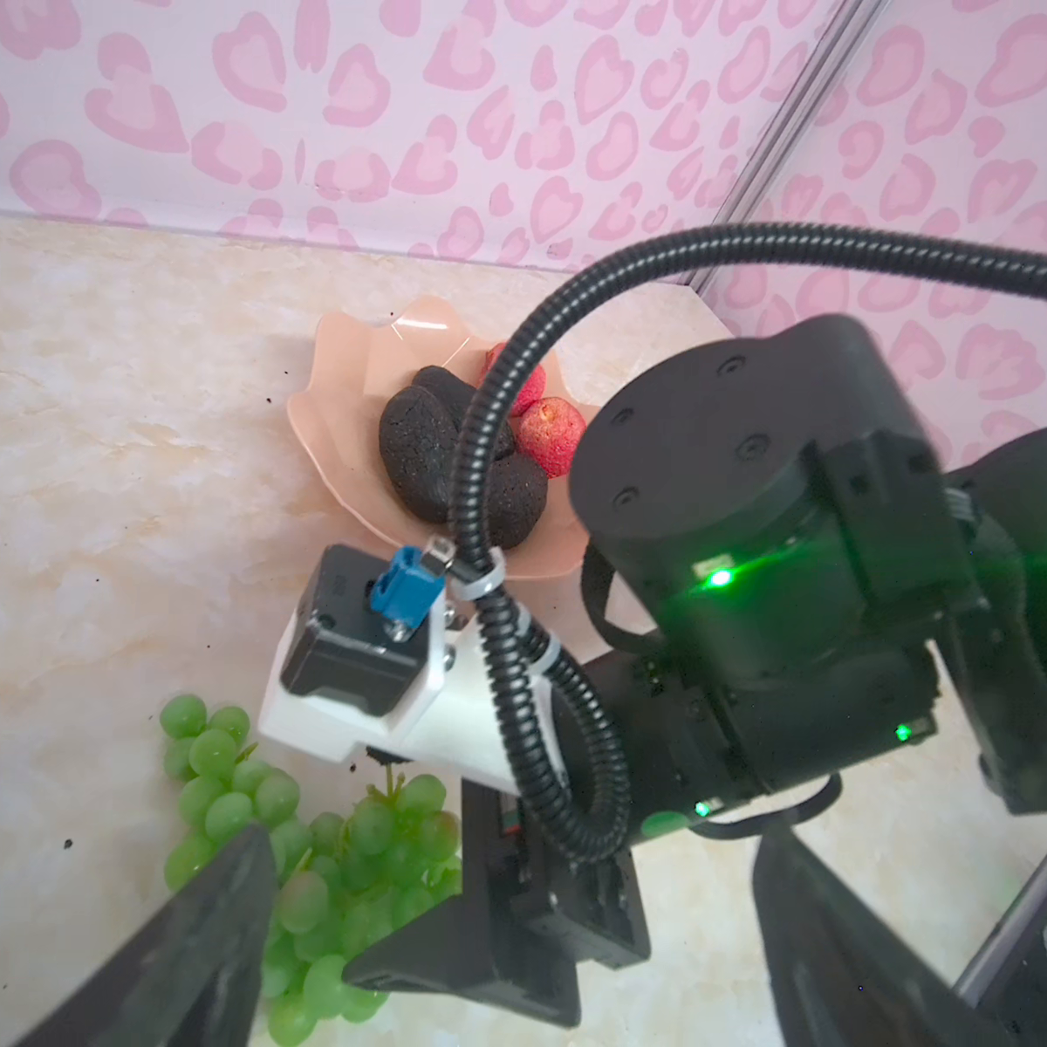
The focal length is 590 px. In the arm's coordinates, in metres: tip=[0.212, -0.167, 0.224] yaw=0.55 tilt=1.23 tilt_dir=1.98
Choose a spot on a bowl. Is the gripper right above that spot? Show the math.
Bowl: pixel (366, 361)
Where the gripper would land: (318, 1008)
Gap right in the picture ≈ -0.044 m (as if seen from straight overhead; perspective puts the point's pixel right of the landing spot)
Gap up in the picture ≈ 0.351 m
Picture right, in the arm's axes = (cos(yaw), sin(yaw)) = (cos(0.55), sin(0.55)) = (0.853, 0.523)
Picture up, in the arm's axes = (-sin(yaw), cos(yaw)) = (-0.523, 0.853)
Move = gap right × picture right + gap up × picture up = -0.044 × (0.853, 0.523) + 0.351 × (-0.523, 0.853) = (-0.221, 0.276) m
New position = tip + move = (0.212, -0.167) + (-0.221, 0.276) = (-0.009, 0.109) m
Length of the move = √((-0.221)² + 0.276²) = 0.354 m
Lined up (within 0.02 m)? 0.354 ≥ 0.02, so no
